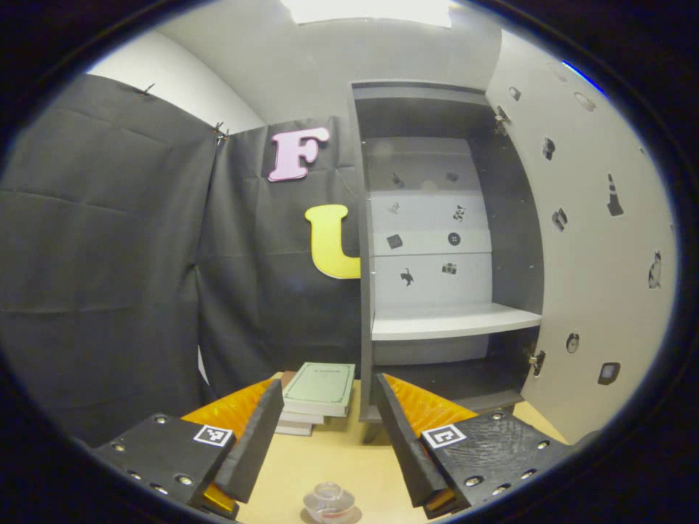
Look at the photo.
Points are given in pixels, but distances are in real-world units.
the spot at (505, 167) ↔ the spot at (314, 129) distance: 960mm
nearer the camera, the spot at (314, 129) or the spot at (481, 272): the spot at (481, 272)
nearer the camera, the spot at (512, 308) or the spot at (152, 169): the spot at (512, 308)
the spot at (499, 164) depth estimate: 498mm
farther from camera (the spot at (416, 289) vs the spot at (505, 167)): the spot at (416, 289)
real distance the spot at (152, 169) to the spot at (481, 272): 1331mm
